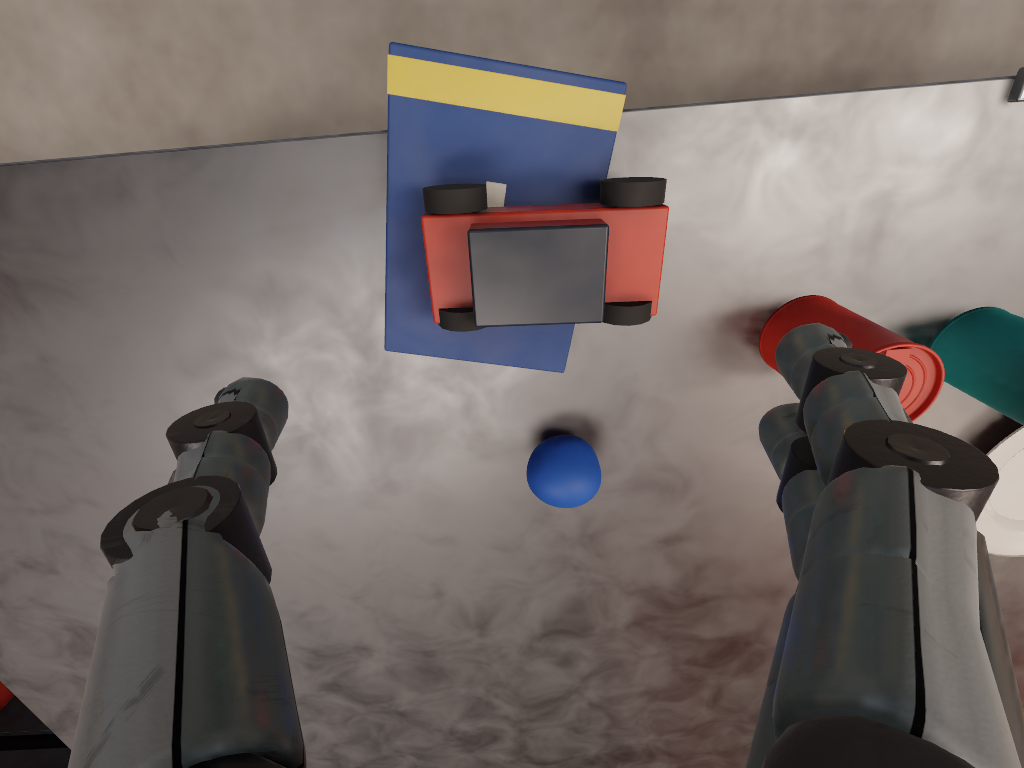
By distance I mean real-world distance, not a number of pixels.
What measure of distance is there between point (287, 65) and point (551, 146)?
3.288ft

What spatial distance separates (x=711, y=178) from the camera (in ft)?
0.969

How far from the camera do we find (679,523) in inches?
17.13

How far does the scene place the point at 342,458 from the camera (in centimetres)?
39.6

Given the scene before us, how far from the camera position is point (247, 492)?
8.9 cm

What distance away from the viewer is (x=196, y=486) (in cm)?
8.3

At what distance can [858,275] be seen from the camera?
1.068 feet

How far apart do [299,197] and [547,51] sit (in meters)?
0.894

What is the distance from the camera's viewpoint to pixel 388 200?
0.279 meters

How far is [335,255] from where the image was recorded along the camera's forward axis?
316mm

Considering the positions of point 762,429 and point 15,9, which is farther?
point 15,9

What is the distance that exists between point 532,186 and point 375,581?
40.2 centimetres

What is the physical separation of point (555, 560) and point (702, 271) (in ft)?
0.985

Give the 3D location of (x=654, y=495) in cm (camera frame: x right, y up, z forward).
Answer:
(12.9, -10.1, 41.9)

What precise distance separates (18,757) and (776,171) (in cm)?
237.3

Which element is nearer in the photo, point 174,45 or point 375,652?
point 375,652

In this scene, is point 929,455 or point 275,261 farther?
point 275,261

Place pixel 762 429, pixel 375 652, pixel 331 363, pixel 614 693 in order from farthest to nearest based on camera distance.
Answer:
pixel 614 693, pixel 375 652, pixel 331 363, pixel 762 429

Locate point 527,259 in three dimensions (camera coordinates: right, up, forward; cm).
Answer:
(0.8, 6.7, 24.9)

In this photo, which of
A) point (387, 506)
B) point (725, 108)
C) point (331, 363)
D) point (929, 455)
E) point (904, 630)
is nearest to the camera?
point (904, 630)

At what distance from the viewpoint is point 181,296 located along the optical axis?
12.93 inches

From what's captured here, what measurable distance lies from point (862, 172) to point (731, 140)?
0.294 ft

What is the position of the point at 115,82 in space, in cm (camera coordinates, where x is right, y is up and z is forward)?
(-83.6, 63.6, 97.5)
